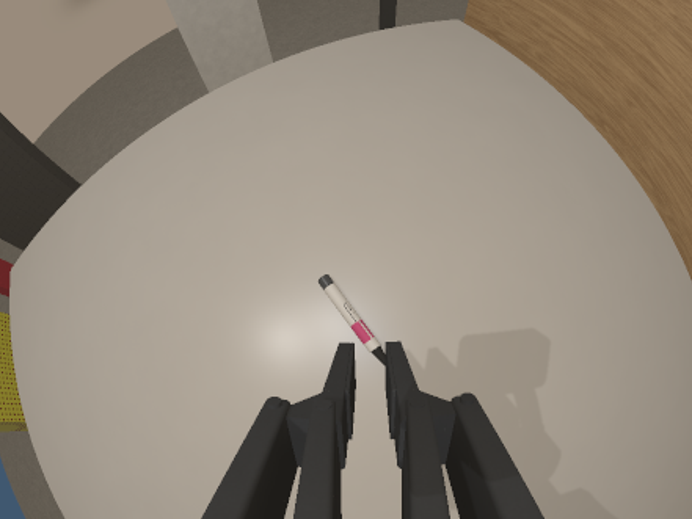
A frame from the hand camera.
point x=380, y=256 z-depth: 23.9 centimetres
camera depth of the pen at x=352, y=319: 21.3 centimetres
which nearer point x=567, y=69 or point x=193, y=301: Point x=193, y=301
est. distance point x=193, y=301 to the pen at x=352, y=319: 14.9 centimetres
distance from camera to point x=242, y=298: 23.4 centimetres
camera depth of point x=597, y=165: 26.3 centimetres
